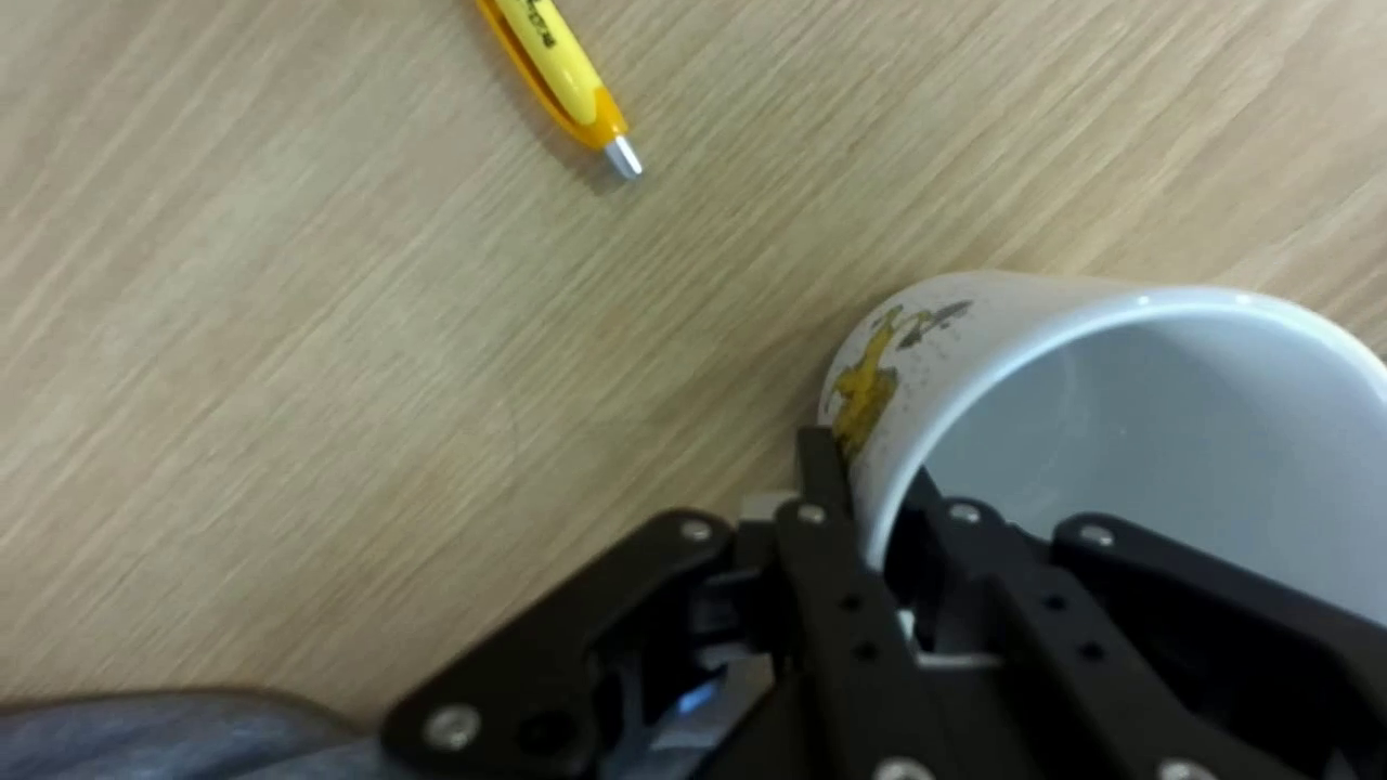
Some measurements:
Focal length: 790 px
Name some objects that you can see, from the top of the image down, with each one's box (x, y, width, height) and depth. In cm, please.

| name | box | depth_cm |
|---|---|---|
| yellow pen | [477, 0, 166, 179] | 17.3 |
| gray cloth | [0, 693, 417, 87] | 19.3 |

